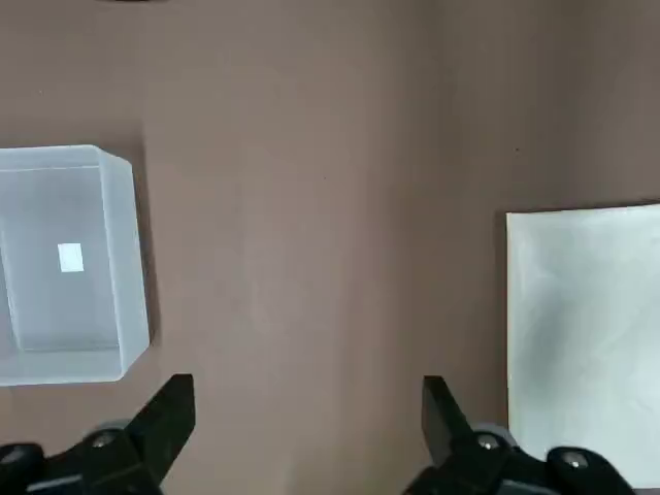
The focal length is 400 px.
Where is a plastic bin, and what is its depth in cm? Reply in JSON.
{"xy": [74, 327], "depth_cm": 64.6}
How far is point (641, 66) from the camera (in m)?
0.596
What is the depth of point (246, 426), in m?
0.668
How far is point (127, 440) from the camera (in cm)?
9.9
